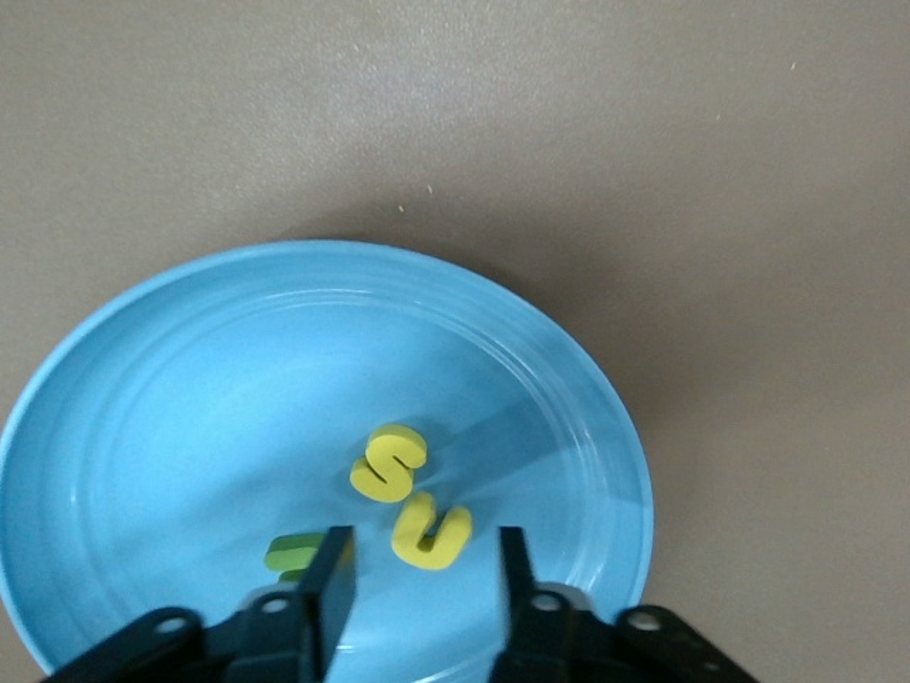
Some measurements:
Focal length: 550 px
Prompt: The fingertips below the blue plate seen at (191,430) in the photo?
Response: yes

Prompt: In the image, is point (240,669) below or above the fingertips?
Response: below

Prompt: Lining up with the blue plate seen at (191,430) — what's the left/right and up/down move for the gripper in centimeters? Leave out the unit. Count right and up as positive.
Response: [-7.5, 3.5]

